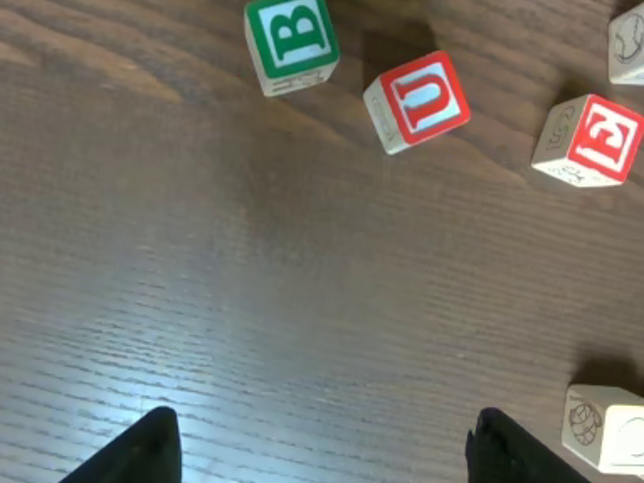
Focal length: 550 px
Between the surface at (224, 64) and the surface at (493, 475), which is further from where the shot was taken?

surface at (224, 64)

What's the camera depth reading for the surface at (626, 150)? Answer in m. Leave out the unit.

0.230

What distance is the surface at (389, 135) from the camera at? Answer in m. Leave out the unit.

0.232

